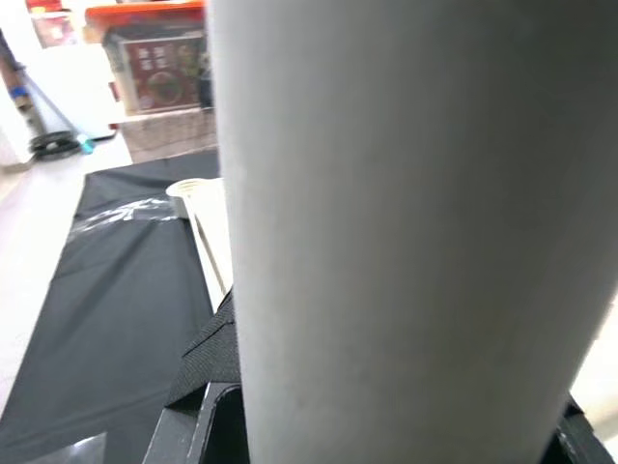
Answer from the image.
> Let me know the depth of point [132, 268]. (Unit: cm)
43.8
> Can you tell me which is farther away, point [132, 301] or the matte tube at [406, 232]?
point [132, 301]
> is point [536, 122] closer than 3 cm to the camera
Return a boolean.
false
